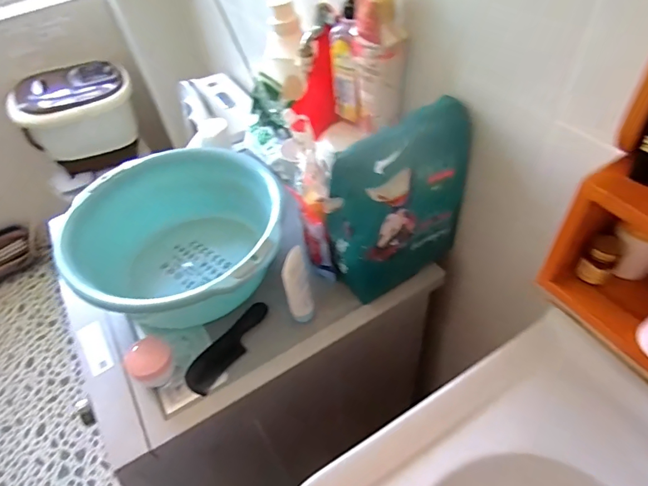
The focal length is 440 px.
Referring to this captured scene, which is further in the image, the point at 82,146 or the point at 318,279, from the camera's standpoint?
the point at 82,146

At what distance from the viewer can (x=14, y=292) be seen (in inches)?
70.97

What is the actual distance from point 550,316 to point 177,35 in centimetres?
145.0

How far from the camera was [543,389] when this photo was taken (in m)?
0.579

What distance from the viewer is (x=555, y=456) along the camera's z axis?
1.820 ft

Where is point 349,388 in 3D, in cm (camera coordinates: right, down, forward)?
(4.4, 25.1, 76.0)

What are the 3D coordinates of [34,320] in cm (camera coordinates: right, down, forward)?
(-113.9, 30.6, 173.0)

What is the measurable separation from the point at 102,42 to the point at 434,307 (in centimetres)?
163.7

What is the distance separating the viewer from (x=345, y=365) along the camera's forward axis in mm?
742

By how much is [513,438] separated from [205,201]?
685mm

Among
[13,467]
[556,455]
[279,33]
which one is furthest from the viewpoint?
[13,467]

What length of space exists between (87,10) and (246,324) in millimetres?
1534

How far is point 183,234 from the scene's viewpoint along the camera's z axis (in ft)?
2.834

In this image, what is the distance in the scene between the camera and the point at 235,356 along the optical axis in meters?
0.693

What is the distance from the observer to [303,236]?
2.475 feet

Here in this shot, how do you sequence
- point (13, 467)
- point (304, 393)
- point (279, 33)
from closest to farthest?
1. point (304, 393)
2. point (279, 33)
3. point (13, 467)

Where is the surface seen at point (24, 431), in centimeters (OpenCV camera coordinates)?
(-98.7, 61.9, 144.6)

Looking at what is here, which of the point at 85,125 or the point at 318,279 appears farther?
the point at 85,125

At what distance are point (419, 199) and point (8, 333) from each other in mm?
1772

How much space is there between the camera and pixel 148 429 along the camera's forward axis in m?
0.620

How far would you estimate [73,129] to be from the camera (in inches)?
62.77

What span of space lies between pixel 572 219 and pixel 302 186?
1.553 ft

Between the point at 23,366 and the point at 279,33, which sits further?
the point at 23,366
